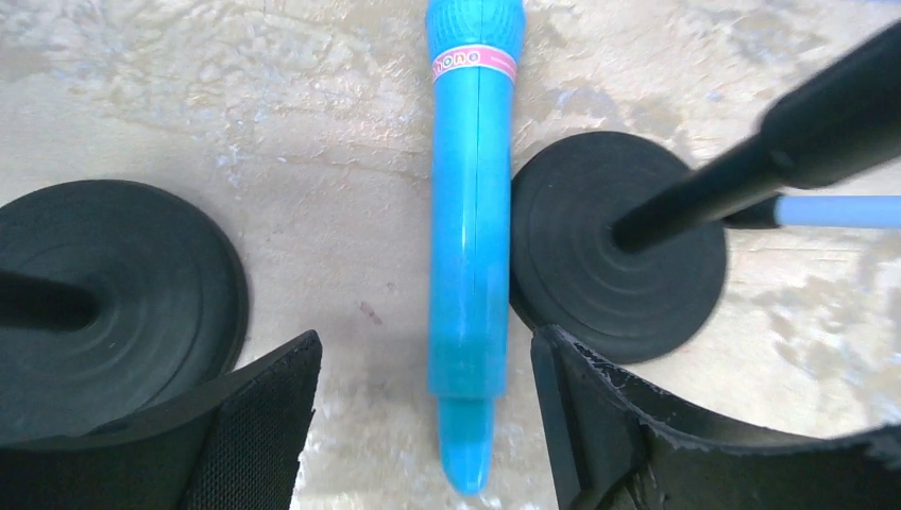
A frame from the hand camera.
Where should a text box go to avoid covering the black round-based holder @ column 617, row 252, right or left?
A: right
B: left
B: left
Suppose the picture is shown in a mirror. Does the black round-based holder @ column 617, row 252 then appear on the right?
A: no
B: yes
A: no
